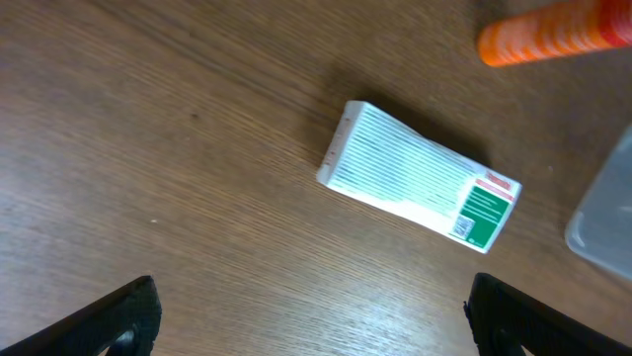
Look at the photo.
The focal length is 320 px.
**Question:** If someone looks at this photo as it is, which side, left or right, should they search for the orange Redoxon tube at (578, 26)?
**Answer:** right

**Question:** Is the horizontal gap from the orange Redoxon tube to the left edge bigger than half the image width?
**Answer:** yes

